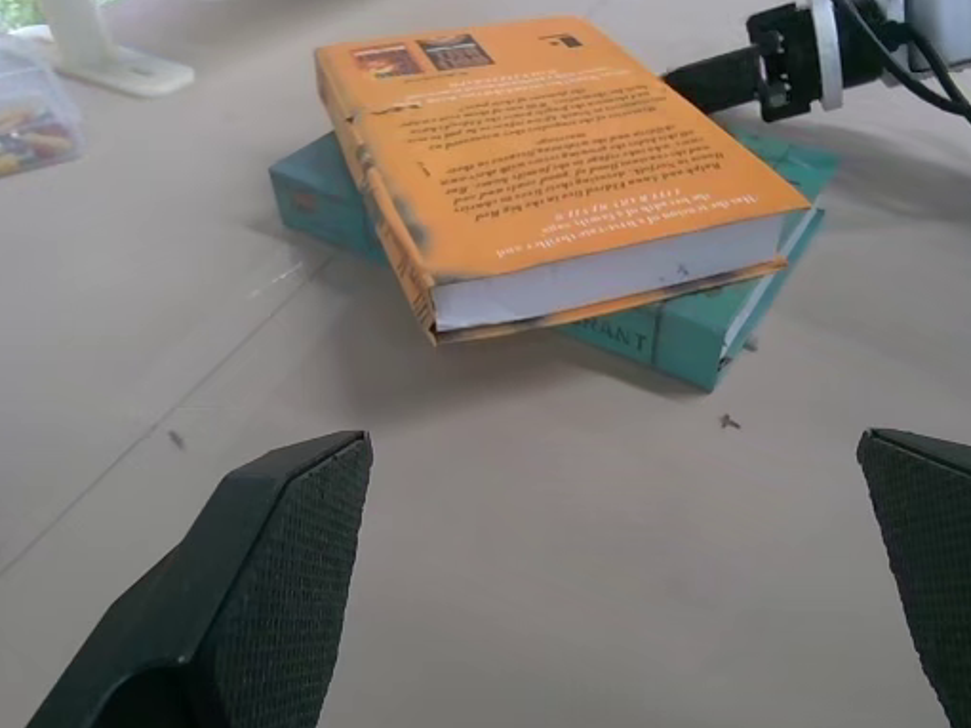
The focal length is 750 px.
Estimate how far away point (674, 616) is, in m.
0.23
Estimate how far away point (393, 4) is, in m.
0.61
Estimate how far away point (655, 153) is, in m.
0.32
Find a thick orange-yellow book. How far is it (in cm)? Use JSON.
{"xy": [541, 187], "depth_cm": 29.6}
